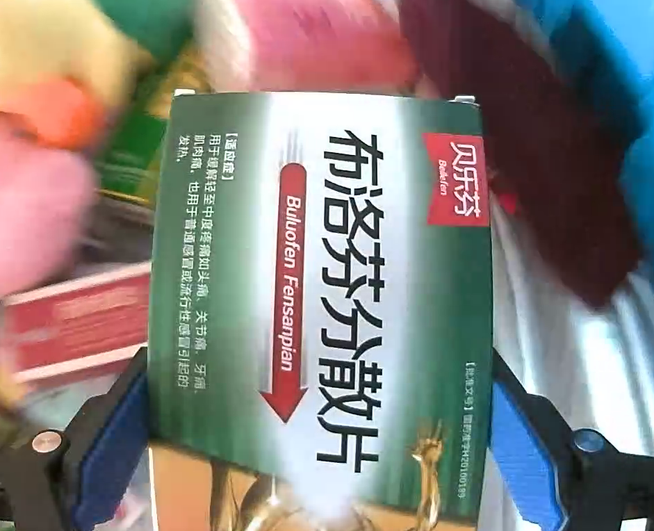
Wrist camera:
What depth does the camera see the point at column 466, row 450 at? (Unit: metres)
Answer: 0.088 m
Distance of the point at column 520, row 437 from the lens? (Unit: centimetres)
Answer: 7.8 cm
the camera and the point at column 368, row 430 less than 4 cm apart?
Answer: no
